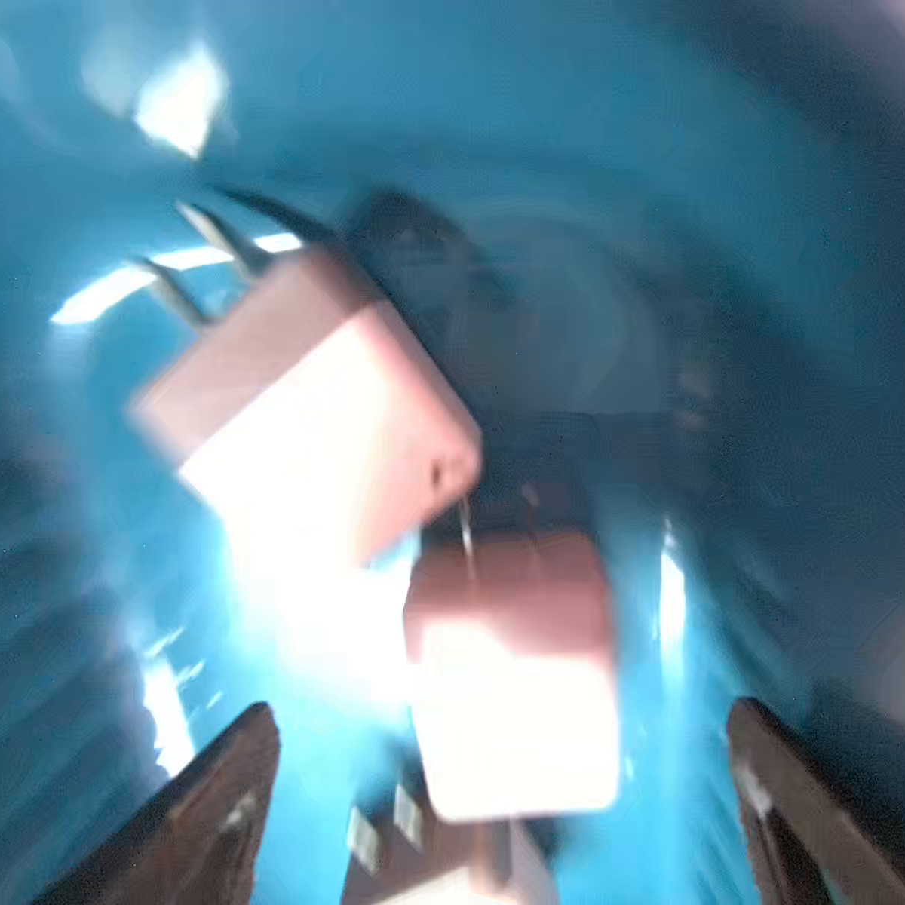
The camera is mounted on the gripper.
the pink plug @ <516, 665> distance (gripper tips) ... 0.5 inches
